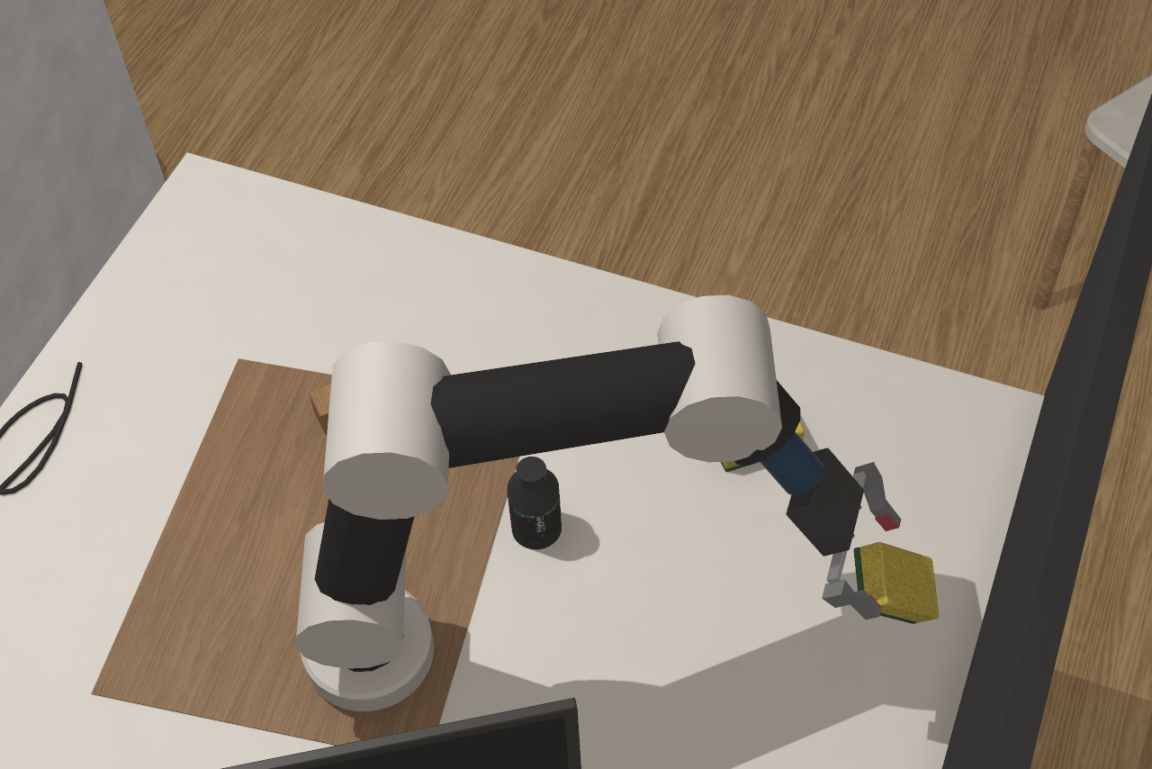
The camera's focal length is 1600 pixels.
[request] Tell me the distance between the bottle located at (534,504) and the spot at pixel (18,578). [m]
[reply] 0.54
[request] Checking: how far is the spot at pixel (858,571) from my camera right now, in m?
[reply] 1.46
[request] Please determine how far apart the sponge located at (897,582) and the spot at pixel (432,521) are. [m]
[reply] 0.50
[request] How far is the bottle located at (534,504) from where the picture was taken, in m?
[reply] 1.59
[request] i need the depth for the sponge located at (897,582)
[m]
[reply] 1.46
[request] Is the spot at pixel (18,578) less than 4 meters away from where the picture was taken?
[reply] Yes
